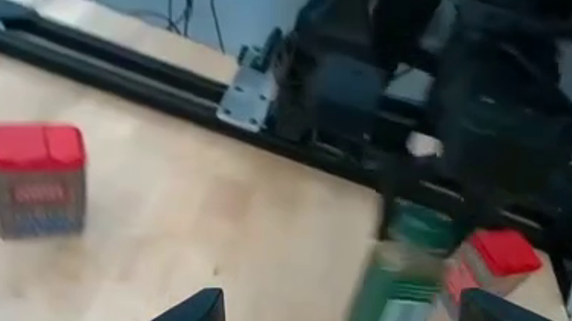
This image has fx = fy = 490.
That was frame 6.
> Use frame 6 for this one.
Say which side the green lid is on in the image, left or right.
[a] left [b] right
b
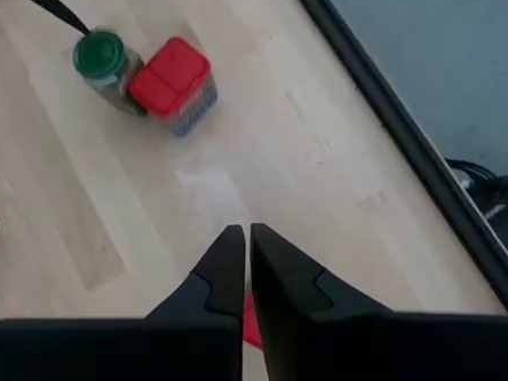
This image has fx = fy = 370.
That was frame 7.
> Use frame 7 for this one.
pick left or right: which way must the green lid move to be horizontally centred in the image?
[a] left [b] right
b
